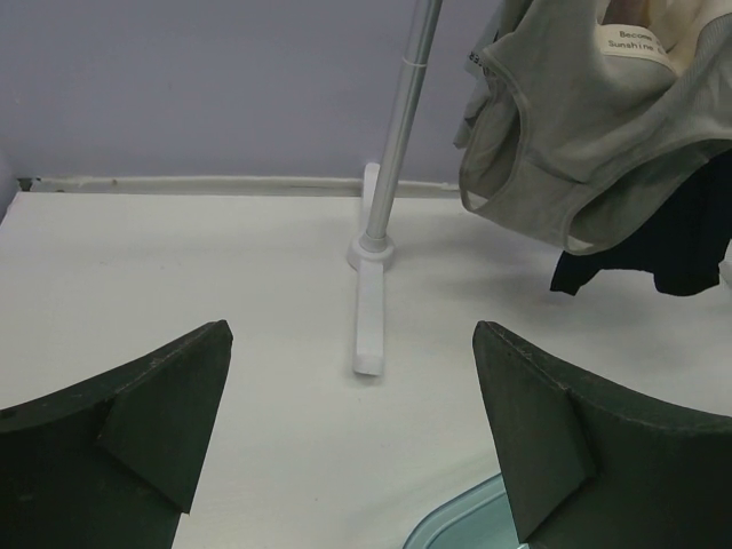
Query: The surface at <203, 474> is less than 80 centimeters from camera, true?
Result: Yep
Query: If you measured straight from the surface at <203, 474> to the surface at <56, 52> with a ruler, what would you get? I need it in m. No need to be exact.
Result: Looks like 0.49 meters.
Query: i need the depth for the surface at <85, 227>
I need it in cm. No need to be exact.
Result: Around 54 centimeters.
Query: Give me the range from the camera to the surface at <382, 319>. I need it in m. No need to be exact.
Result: Roughly 0.50 meters from the viewpoint.
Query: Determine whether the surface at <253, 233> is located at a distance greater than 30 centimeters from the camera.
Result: Yep
